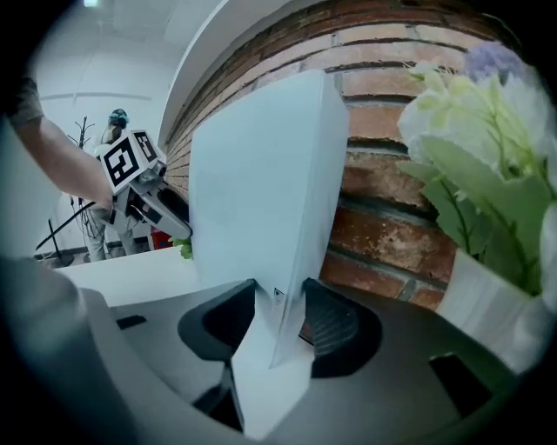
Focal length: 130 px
please estimate depth for the point at (x=288, y=287)
(Unit: mm) A rough figure will do. Format: JSON

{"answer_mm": 89}

Please verify whether the lens is less than 70 millimetres from the point at (x=251, y=200). Format: JSON

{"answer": false}

What's the 3D distance the point at (x=288, y=287) to the point at (x=273, y=129)? (Unit: mm) A rough figure will do. Format: JSON

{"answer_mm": 115}

Of the point at (x=219, y=156) and the point at (x=273, y=129), which has the smaller depth? Format: JSON

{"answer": "point at (x=273, y=129)"}

is the point at (x=280, y=294) further away than 40 millimetres from cam
Format: JSON

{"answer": true}

In terms of distance from the camera, does the point at (x=162, y=240) exceed the point at (x=216, y=183)? Format: JSON

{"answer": true}

What distance is there between the point at (x=280, y=294) and the point at (x=216, y=183)? (Unit: mm) A rough figure will do. Format: JSON

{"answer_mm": 123}

What is the Euclidean distance between the point at (x=162, y=240) and the point at (x=219, y=156)? (Unit: mm) A rough figure will do. Format: JSON

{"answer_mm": 1365}

